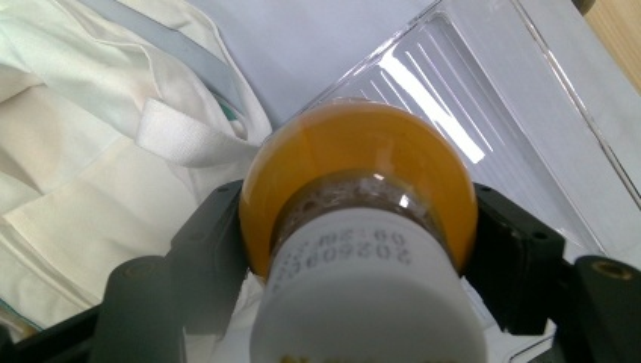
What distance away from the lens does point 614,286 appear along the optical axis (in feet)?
0.20

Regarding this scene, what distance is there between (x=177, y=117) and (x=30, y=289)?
0.656 feet

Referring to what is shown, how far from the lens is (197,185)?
0.642ft

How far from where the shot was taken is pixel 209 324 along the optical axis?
0.07 m

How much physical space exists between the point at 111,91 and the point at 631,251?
1.334ft

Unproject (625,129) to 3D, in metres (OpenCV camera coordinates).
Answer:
(0.230, -0.039, 0.246)

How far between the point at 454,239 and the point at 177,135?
131mm

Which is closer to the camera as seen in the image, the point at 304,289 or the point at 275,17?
the point at 304,289

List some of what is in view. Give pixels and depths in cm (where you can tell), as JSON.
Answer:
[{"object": "orange bottle", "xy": [360, 182], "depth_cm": 7.5}, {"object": "clear tray", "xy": [529, 114]}]

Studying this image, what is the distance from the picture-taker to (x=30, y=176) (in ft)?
0.95

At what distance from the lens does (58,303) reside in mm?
243

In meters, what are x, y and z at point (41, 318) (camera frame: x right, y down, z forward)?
(-0.197, 0.097, 0.231)

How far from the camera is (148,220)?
295mm

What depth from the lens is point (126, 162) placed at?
28.3cm

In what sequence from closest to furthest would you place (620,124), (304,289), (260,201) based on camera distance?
1. (304,289)
2. (260,201)
3. (620,124)

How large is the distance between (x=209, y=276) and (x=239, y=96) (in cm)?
19.3

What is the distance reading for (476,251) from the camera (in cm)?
9.0

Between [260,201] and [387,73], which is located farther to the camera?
[387,73]
